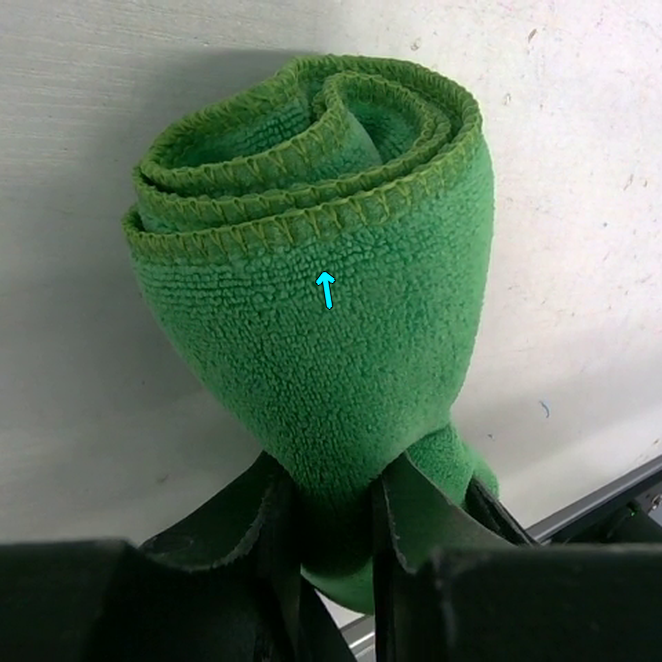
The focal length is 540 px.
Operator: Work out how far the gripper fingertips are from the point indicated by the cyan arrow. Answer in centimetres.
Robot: 7.5
